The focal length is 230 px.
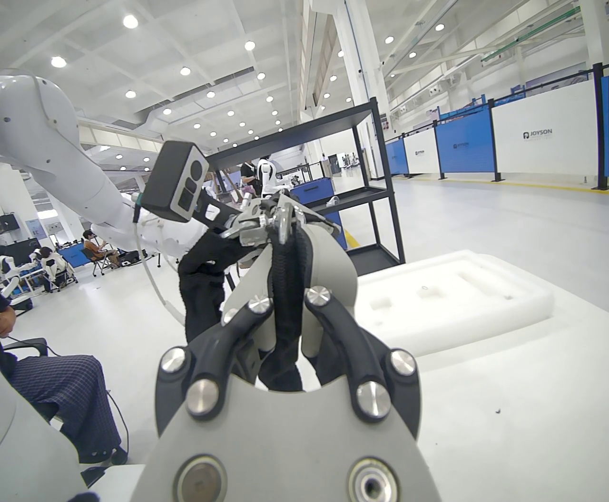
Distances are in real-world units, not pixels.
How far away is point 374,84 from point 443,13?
2.309 meters

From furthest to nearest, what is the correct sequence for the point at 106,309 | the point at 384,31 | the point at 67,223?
the point at 67,223, the point at 384,31, the point at 106,309

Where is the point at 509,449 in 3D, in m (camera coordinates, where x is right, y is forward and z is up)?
(0.219, 0.194, -0.208)

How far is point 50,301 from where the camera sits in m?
3.459

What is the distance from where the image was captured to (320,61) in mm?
4951

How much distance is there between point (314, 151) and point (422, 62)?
128.84 inches

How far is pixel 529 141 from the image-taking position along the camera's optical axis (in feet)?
8.230

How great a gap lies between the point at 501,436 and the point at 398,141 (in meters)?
6.050

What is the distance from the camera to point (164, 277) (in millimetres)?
3110

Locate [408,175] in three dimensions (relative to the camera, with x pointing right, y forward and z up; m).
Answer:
(2.926, 5.601, 1.651)

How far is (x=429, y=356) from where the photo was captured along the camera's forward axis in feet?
1.072

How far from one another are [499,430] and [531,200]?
3153 mm

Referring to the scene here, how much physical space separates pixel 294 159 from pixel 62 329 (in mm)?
4455

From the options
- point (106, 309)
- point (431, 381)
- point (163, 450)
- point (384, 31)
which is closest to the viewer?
point (163, 450)

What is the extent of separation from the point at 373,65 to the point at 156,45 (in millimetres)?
3529

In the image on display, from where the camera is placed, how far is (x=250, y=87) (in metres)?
5.640

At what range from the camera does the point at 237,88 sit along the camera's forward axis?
18.284ft

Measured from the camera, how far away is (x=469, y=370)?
0.288 m

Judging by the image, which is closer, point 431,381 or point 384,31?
point 431,381

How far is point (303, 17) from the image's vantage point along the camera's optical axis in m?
3.676

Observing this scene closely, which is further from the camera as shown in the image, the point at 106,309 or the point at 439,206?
the point at 439,206

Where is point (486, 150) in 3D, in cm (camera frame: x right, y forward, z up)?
(290.7, 319.4, 135.9)

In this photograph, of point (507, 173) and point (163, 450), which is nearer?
point (163, 450)
